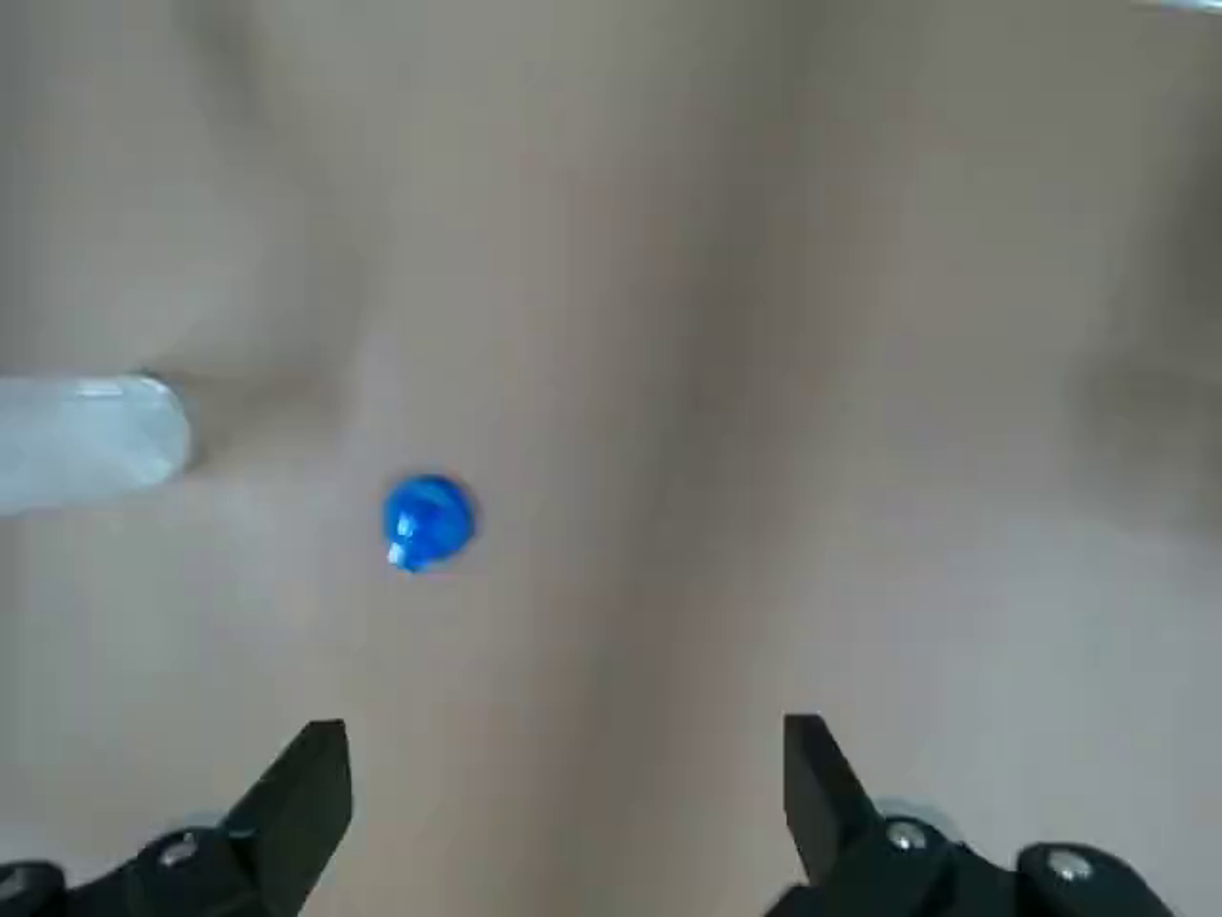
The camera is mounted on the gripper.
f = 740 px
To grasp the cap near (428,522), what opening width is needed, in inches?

2.6 in, roughly.

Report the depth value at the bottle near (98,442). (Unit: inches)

It's roughly 19.1 in from the lens.

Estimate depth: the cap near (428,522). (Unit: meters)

It's 0.538 m away.

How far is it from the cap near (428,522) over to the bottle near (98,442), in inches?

The distance is about 8.7 in.

